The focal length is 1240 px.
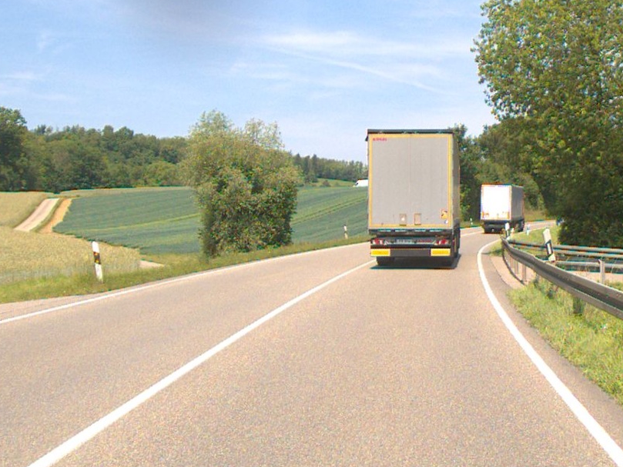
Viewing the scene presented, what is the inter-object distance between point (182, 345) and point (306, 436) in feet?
21.6

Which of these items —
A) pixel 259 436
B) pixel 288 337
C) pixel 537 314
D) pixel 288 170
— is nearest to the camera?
pixel 259 436

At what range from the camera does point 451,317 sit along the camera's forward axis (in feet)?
63.9

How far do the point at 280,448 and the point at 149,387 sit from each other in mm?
3357

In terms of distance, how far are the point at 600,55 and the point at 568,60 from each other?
3585 millimetres

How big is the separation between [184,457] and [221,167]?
68685 mm

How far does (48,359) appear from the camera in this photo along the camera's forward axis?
13805 mm

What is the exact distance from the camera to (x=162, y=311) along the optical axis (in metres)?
20.6

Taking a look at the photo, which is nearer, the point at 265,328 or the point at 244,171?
the point at 265,328

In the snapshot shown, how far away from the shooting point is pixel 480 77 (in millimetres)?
51988

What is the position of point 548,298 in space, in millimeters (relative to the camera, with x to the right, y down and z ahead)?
(4129, 1082, 21460)

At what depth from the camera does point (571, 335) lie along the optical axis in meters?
15.5

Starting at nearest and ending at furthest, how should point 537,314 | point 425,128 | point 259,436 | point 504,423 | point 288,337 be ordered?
point 259,436 → point 504,423 → point 288,337 → point 537,314 → point 425,128

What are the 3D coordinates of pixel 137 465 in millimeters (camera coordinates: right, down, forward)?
(-1083, 1381, 7910)

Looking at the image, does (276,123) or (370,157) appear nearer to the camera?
(370,157)

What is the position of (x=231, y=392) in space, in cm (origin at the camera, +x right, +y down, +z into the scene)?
(-69, 133, 1100)

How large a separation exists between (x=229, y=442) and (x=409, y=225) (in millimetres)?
27759

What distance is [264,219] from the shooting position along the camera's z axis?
76637mm

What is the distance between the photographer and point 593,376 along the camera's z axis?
476 inches

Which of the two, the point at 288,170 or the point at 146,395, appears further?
the point at 288,170

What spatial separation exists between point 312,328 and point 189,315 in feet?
10.3

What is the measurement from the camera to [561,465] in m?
7.81

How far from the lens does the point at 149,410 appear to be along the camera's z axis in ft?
32.9
